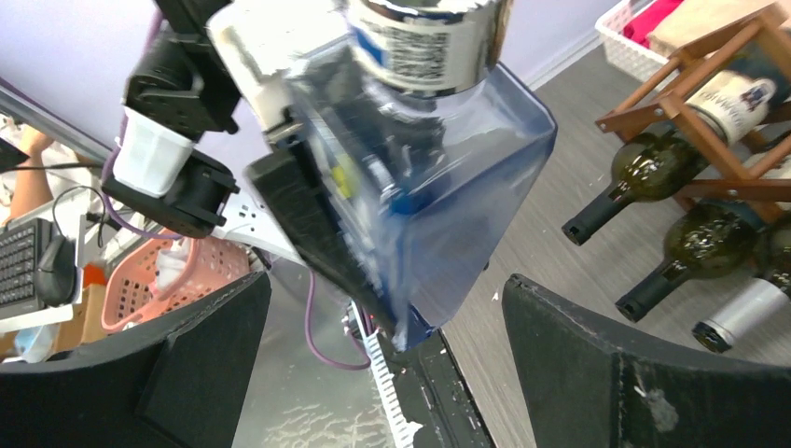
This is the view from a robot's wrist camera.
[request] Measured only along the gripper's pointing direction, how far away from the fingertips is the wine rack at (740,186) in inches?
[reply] around 7.2 inches
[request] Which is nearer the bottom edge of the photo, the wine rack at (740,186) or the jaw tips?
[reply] the jaw tips
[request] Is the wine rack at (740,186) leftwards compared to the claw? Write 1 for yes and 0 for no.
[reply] 0
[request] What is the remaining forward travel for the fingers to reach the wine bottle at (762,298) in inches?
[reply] around 3.3 inches
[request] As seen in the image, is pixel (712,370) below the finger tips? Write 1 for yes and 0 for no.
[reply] 1
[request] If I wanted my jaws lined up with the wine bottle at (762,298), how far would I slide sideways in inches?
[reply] right by 12.2 inches
